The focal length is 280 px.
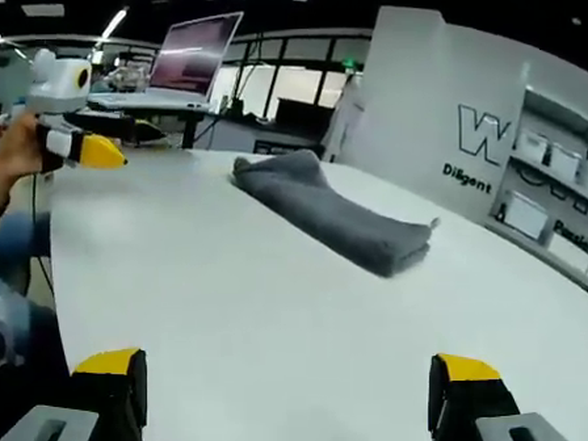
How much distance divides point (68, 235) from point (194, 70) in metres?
0.539

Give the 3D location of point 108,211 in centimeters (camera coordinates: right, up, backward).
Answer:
(-22.0, 1.2, -27.7)

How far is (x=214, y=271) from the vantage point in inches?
9.32

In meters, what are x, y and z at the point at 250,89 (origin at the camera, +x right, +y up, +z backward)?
(-0.824, 2.533, -4.909)

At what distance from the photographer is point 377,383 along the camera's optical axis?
0.524 ft

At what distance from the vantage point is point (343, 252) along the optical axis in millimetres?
339

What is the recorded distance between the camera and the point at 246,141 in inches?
93.67

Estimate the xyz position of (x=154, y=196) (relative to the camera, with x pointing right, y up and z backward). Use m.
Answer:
(-0.197, 0.036, -0.357)

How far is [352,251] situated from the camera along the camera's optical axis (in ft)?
1.084

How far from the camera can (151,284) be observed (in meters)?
0.194

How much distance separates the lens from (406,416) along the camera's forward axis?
0.134 m

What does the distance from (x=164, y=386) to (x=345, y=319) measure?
0.504 feet

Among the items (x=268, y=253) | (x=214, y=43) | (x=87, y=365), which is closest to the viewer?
(x=87, y=365)

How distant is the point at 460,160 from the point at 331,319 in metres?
2.740

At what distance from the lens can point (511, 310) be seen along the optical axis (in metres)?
0.312

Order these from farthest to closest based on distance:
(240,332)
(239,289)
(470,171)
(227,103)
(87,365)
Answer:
1. (227,103)
2. (470,171)
3. (239,289)
4. (240,332)
5. (87,365)

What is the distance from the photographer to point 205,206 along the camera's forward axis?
0.369 meters

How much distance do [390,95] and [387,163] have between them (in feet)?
2.437

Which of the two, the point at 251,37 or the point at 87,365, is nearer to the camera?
the point at 87,365

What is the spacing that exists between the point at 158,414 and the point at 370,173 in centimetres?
299.2

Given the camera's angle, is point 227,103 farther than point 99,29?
No

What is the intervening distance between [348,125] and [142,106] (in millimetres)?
2582

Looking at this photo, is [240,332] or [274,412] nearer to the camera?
[274,412]
